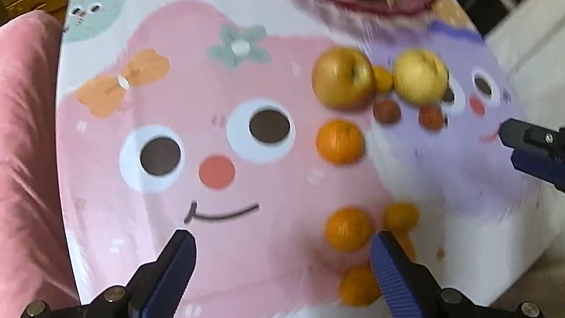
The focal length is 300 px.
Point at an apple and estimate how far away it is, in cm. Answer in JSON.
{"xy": [344, 77], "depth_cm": 26.3}
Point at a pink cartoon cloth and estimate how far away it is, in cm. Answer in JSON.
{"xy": [194, 134], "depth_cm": 27.9}
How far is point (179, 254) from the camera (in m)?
0.098
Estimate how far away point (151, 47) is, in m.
0.302
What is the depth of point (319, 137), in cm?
27.2
